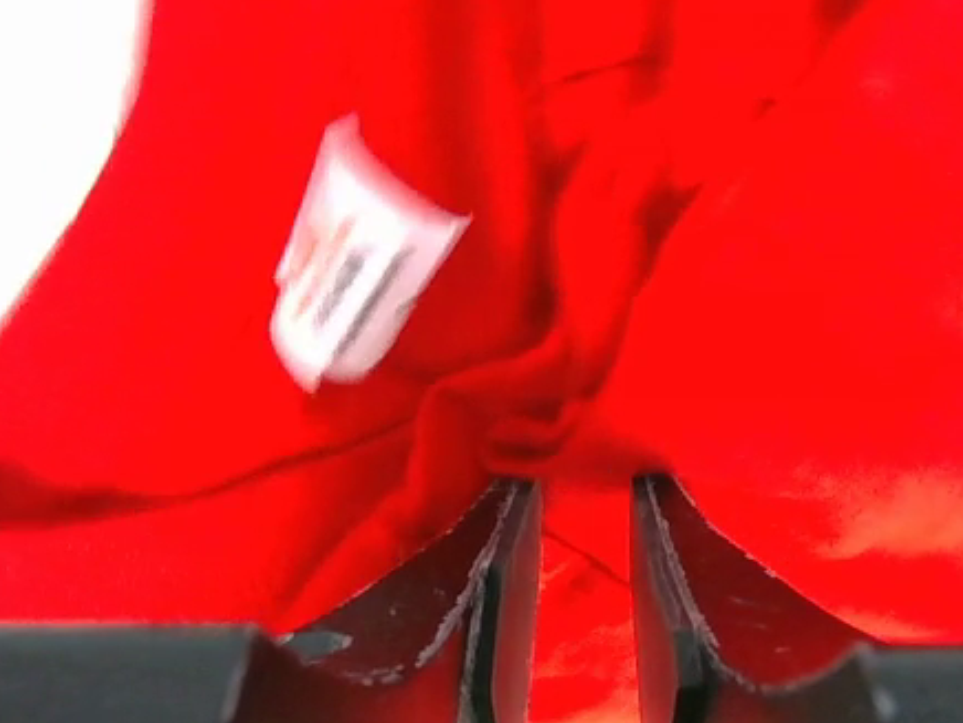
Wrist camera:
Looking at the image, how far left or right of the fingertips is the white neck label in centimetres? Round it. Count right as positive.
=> -3
